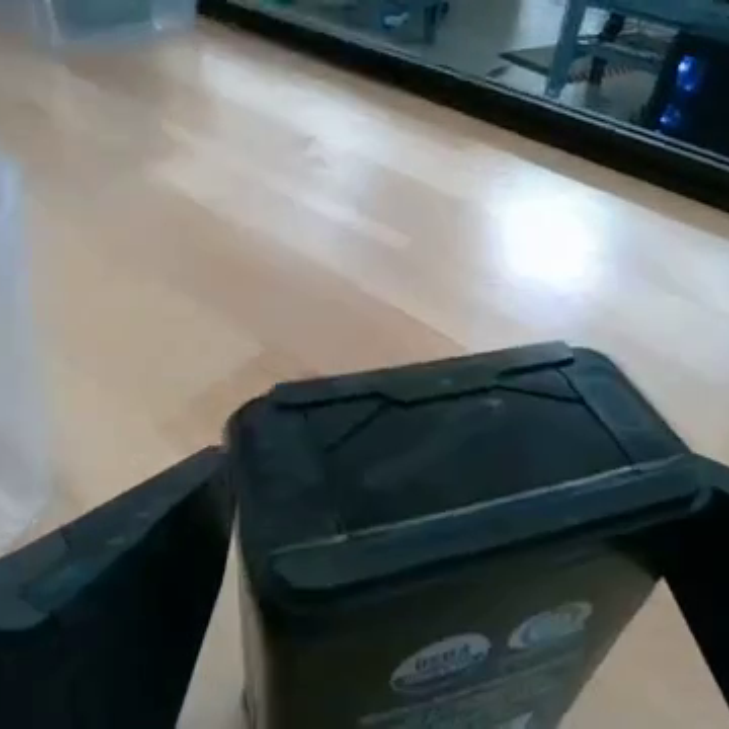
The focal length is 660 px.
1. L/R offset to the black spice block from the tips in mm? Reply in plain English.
With respect to the gripper tips, the lateral displacement of the black spice block is 4 mm left.
